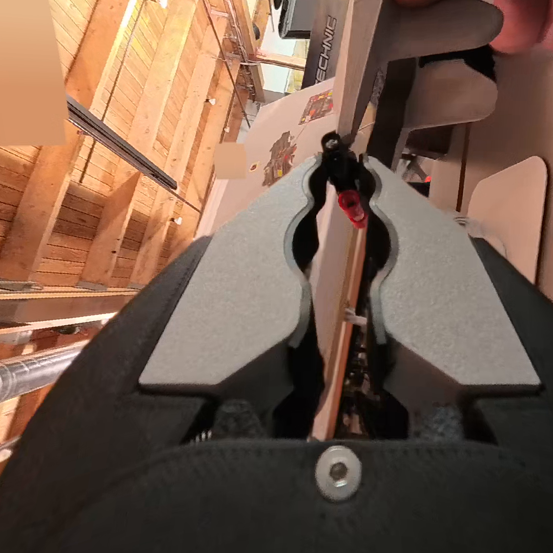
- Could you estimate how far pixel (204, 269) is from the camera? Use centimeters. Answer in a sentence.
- The camera is separated from pixel (204, 269) by 9.0 centimeters.
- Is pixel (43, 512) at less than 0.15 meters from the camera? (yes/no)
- yes
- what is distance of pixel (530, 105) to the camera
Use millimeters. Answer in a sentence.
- Pixel (530, 105) lies at roughly 330 millimeters from the camera.
